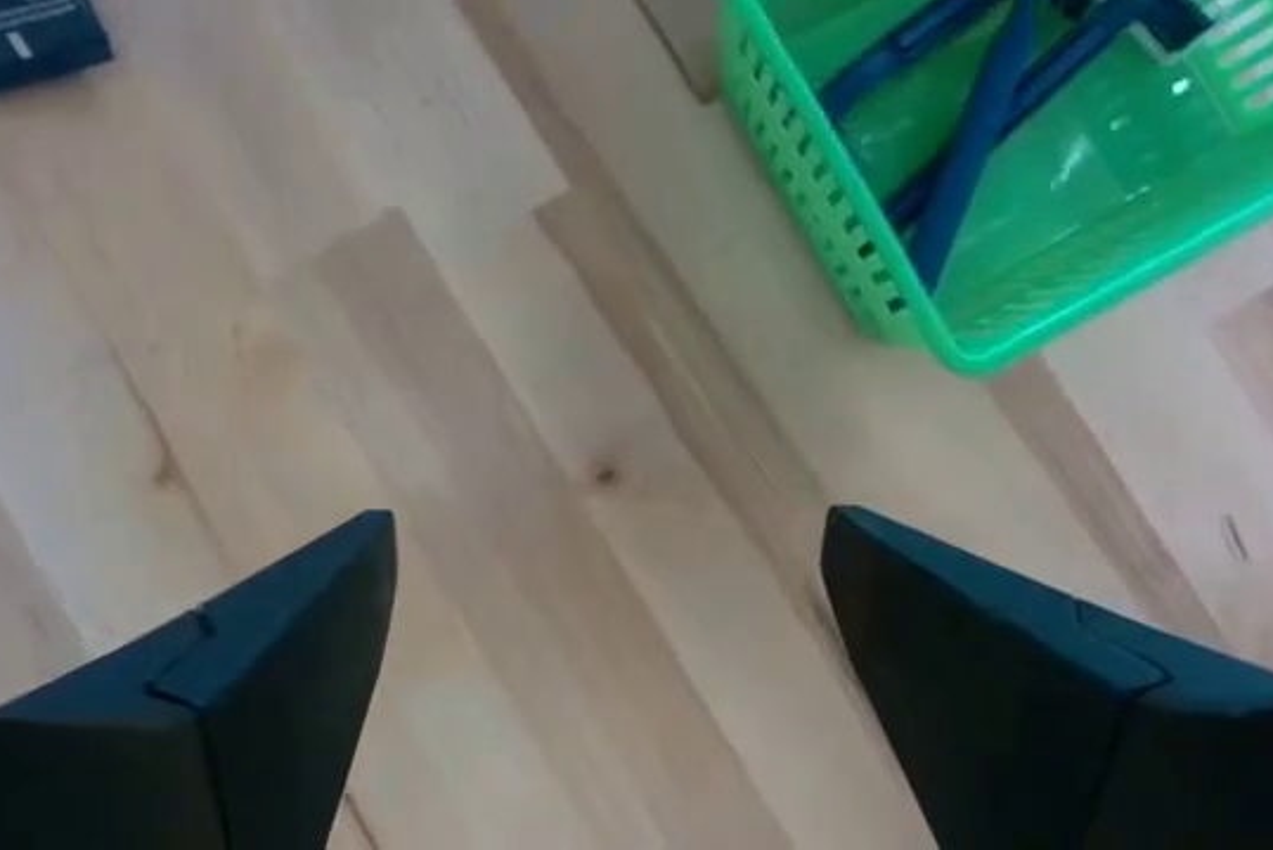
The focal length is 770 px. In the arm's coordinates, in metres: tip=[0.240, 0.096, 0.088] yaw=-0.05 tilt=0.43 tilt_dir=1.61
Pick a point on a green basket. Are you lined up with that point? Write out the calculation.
Green basket: pixel (1160, 159)
Going straight down, the gripper lands at: (610, 517)
Error right in the image ≈ 0.156 m
Error up in the image ≈ 0.101 m
Image right, in the arm's axes = (cos(yaw), sin(yaw)) = (cos(-0.05), sin(-0.05)) = (0.999, -0.050)
Image up, in the arm's axes = (-sin(yaw), cos(yaw)) = (0.050, 0.999)
Move = error right * image right + error up * image up = 0.156 * (0.999, -0.050) + 0.101 * (0.050, 0.999) = (0.161, 0.093) m
Goal = tip + move = (0.240, 0.096) + (0.161, 0.093) = (0.401, 0.189) m
Length of the move = sqrt(0.161^2 + 0.093^2) = 0.186 m
Lined up (within 0.02 m)? 0.186 >= 0.02, so no
